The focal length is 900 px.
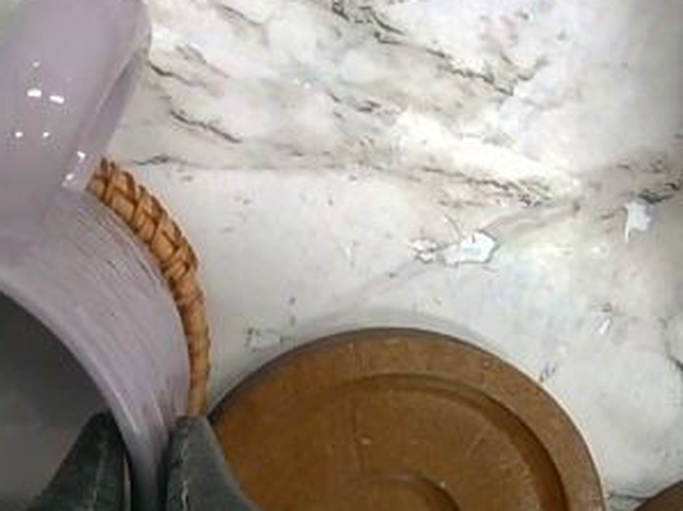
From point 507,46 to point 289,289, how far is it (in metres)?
0.08

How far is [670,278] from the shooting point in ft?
0.78

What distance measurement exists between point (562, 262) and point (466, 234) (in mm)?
25

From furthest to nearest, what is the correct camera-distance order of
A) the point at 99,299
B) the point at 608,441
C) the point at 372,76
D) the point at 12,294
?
the point at 608,441 → the point at 372,76 → the point at 99,299 → the point at 12,294

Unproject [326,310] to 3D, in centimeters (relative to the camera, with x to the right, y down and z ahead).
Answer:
(-0.4, 1.3, 22.0)

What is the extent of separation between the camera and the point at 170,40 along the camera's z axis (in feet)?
0.67

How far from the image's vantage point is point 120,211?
0.20 meters

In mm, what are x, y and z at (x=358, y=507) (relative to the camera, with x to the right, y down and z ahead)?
(4, 63, 223)

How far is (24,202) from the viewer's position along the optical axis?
0.12 meters

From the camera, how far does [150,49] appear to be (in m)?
0.20

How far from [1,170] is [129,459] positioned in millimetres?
45

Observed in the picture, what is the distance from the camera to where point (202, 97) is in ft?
0.68

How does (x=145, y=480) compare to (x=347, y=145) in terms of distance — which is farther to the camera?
(x=347, y=145)

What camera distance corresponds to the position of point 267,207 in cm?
21.4

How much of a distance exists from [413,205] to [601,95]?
0.168 feet

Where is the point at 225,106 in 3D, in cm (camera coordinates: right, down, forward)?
(-2.7, -3.4, 21.0)

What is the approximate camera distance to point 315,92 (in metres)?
0.21

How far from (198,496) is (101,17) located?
6.9cm

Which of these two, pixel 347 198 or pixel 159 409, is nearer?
pixel 159 409

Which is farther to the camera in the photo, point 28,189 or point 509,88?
point 509,88

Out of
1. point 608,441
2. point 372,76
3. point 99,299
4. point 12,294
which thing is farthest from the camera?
point 608,441

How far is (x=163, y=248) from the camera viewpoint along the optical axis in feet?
0.67

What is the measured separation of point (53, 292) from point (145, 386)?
2.3 cm
